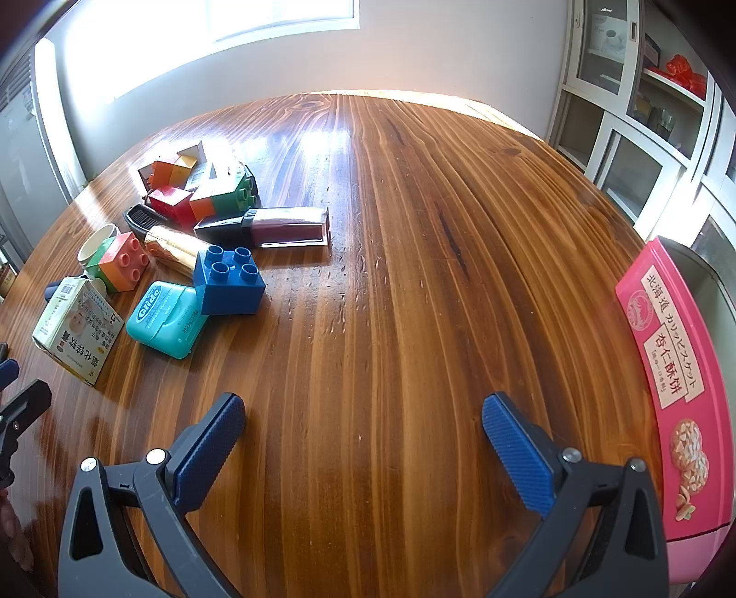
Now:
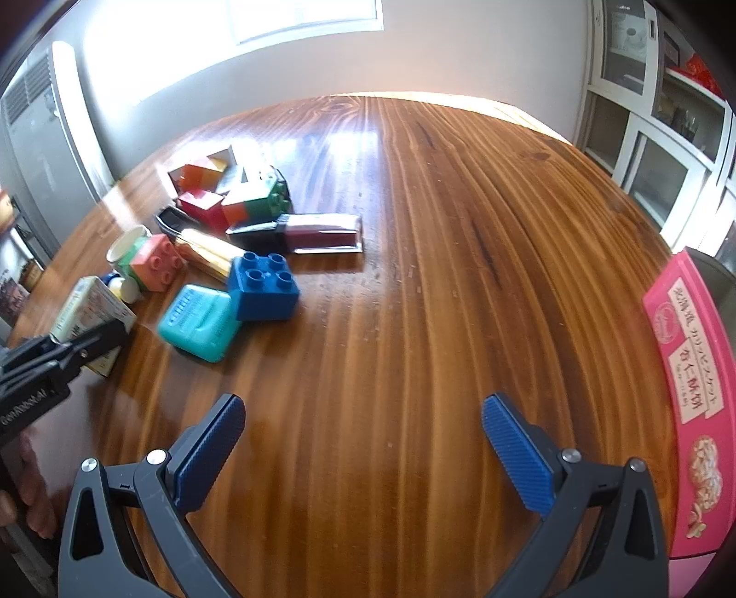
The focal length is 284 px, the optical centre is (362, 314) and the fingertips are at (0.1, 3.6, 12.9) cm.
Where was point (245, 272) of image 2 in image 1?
[211, 265]
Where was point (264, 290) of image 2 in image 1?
[229, 283]
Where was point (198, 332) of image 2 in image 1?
[165, 328]
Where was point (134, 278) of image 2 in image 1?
[101, 278]
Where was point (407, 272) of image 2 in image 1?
[374, 264]
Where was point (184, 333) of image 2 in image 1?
[151, 329]
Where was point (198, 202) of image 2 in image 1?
[167, 198]
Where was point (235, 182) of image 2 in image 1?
[204, 178]
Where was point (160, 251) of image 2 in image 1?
[128, 249]
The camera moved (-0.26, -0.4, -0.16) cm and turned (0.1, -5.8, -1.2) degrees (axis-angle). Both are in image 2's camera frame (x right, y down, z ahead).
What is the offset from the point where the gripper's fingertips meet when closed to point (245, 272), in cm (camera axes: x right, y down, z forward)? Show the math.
Match in image 1: (211, 265)
Lens distortion: too large to triangulate
Depth ≈ 13.2 cm
Right of the camera ≈ -5.8 cm
Down from the camera ≈ -2.1 cm
Offset = (right, down, depth) - fingertips = (-5.8, -2.1, 13.2) - (0.1, 3.6, 12.9) = (-5.9, -5.7, 0.3) cm
If I closed now, would that point be between the fingertips? no
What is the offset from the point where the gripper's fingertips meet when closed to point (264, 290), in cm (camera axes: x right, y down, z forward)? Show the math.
Match in image 1: (229, 283)
Lens distortion: small
Without the rotation = (229, 283) rotated by (-0.1, 5.8, 1.2) degrees = (263, 282)
Parallax in y = 282 - 290 = -8 px, too small to triangulate
Depth ≈ 12.9 cm
Right of the camera = (x - centre x) × depth / focal length = (264 - 362) × 12.9 / 284 = -4.5 cm
Down from the camera = (y - centre y) × depth / focal length = (290 - 314) × 12.9 / 284 = -1.1 cm
Offset = (right, down, depth) - fingertips = (-4.5, -1.1, 12.9) - (0.1, 3.6, 12.9) = (-4.6, -4.7, 0.0) cm
If I closed now, would that point be between the fingertips? no
